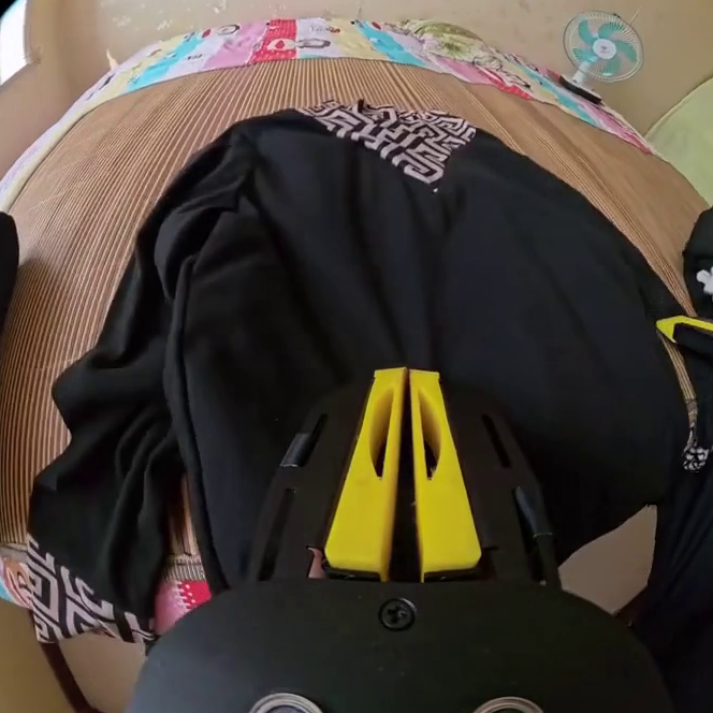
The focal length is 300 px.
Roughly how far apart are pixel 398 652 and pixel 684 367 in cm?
36.8

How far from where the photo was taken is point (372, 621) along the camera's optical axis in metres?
0.042

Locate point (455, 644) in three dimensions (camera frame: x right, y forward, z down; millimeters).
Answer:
(15, 35, 49)

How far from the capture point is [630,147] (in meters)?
0.589

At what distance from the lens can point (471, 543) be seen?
5.8cm

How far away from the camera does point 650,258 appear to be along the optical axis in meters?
0.310

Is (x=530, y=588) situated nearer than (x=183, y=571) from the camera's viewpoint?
Yes

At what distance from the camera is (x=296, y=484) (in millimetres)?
77

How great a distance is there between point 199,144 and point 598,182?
629mm

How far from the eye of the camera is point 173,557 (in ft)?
0.423

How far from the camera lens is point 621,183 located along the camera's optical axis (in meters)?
0.415

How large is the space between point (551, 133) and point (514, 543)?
2.415ft

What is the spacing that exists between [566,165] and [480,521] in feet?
1.926

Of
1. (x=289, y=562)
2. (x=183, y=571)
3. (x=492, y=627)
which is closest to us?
(x=492, y=627)

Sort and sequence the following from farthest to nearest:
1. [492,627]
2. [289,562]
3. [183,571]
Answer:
[183,571]
[289,562]
[492,627]

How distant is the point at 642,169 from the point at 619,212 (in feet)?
1.659

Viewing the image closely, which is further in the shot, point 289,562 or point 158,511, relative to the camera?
point 158,511

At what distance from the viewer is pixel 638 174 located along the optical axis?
479 mm

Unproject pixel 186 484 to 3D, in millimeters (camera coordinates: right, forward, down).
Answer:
(-97, 148, 68)

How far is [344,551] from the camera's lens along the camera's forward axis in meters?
0.060

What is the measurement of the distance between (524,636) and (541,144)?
0.644m

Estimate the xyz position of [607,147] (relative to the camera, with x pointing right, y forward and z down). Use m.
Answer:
(0.618, 0.506, -0.576)
